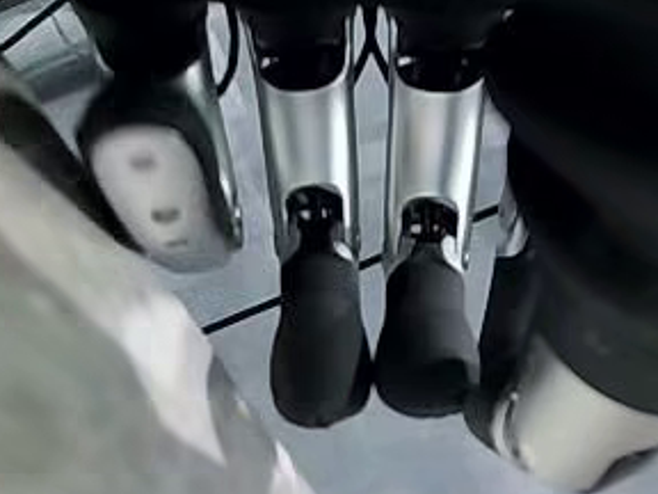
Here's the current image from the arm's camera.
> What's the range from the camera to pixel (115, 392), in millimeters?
84 mm
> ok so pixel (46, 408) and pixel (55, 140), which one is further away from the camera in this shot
Pixel (55, 140)
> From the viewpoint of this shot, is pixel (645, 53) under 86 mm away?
Yep
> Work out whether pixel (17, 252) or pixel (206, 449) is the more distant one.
Pixel (206, 449)
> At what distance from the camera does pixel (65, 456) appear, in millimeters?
70 mm
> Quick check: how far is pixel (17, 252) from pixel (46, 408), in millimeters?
17 mm
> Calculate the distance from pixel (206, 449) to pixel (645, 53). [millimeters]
75 mm
